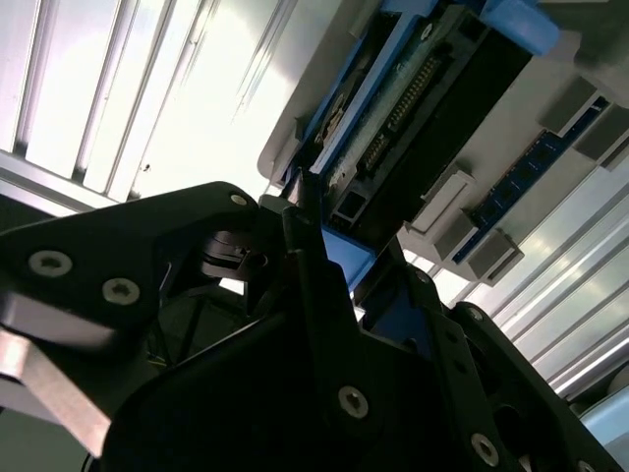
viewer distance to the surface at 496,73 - 10.0 cm
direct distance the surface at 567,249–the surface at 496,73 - 28.1 cm
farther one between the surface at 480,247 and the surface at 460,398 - The surface at 480,247
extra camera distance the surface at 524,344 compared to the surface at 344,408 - 31.6 cm
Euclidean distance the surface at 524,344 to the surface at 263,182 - 29.7 cm
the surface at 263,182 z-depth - 28.5 cm
